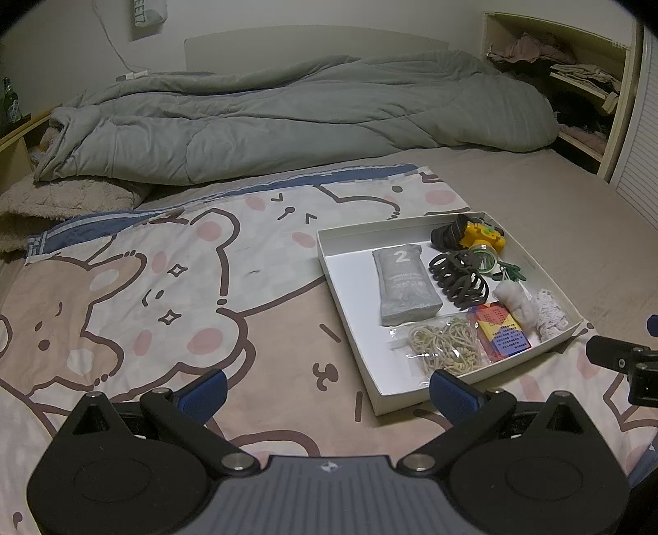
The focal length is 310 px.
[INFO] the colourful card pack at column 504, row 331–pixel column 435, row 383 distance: 27.7 cm
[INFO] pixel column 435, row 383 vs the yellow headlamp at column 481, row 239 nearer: Pixel column 435, row 383
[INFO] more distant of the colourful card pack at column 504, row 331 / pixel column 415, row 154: Pixel column 415, row 154
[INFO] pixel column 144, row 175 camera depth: 59.2 cm
